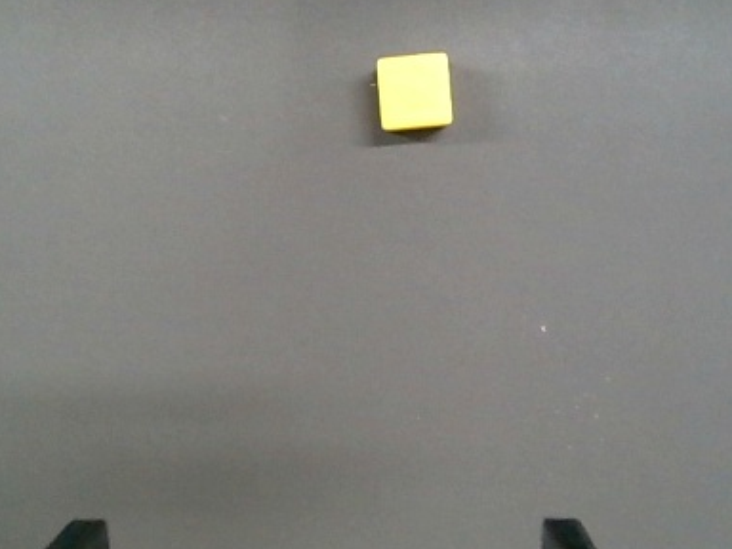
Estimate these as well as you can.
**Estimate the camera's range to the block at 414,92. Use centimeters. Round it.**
About 52 centimeters

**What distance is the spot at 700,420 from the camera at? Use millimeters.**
About 599 millimeters

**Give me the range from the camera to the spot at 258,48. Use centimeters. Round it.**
About 57 centimeters

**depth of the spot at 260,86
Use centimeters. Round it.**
About 57 centimeters

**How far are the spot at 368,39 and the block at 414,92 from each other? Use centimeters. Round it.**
About 7 centimeters

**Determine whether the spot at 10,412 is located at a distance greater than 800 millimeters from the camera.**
Nope

